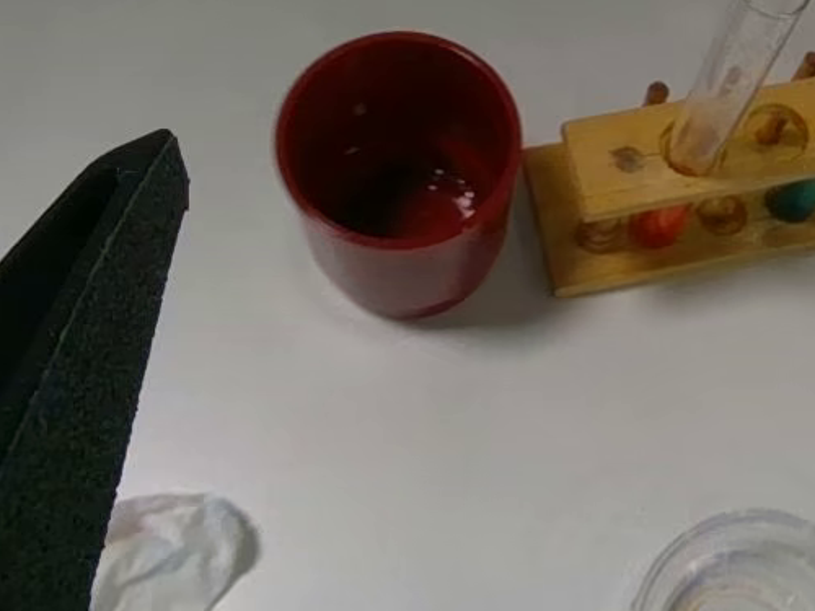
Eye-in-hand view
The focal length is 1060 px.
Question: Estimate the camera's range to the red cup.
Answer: Maybe 17.1 inches.

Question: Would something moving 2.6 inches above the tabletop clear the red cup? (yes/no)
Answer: No

